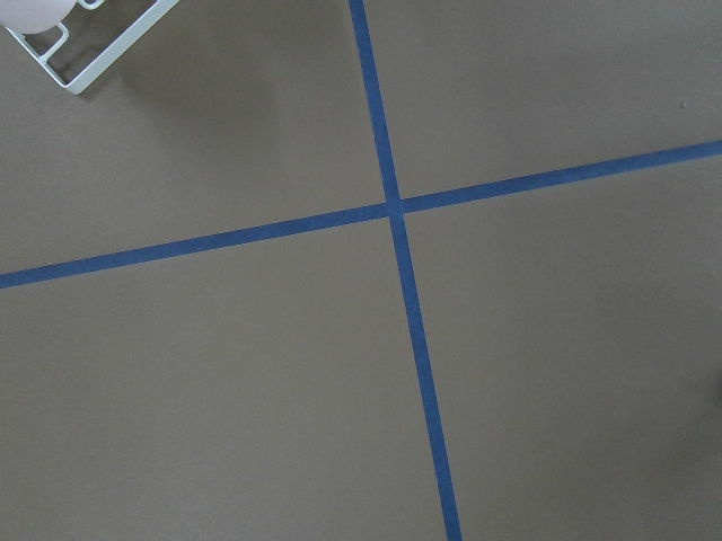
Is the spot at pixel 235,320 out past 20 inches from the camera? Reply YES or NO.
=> NO
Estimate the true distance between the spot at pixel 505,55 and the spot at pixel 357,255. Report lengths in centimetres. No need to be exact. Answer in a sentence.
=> In the real scene, the spot at pixel 505,55 and the spot at pixel 357,255 are separated by 17 centimetres, point to point.
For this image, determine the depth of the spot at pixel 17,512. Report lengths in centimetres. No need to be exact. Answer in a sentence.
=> The spot at pixel 17,512 is at a depth of 37 centimetres.
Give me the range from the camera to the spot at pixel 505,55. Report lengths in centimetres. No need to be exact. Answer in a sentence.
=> In camera coordinates, the spot at pixel 505,55 has a depth of 36 centimetres.
